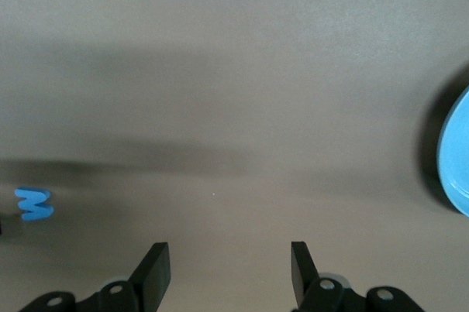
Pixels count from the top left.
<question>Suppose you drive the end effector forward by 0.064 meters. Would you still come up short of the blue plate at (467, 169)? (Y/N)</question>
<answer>Y.</answer>
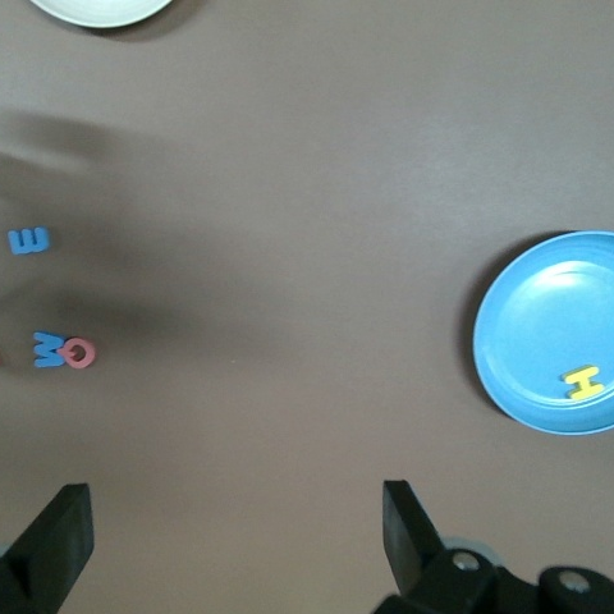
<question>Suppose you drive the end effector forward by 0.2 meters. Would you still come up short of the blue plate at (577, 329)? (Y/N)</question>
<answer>Y.</answer>
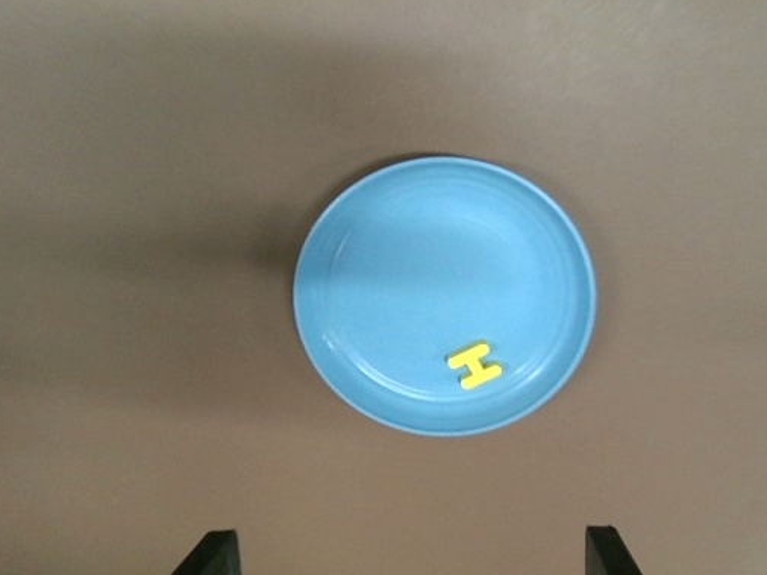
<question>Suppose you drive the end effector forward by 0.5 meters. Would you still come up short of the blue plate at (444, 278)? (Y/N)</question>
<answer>N.</answer>
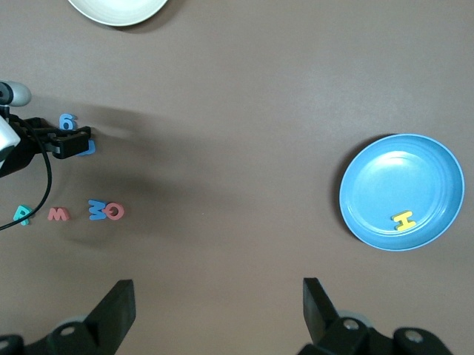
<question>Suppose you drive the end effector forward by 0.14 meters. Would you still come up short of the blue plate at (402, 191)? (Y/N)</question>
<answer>Y.</answer>
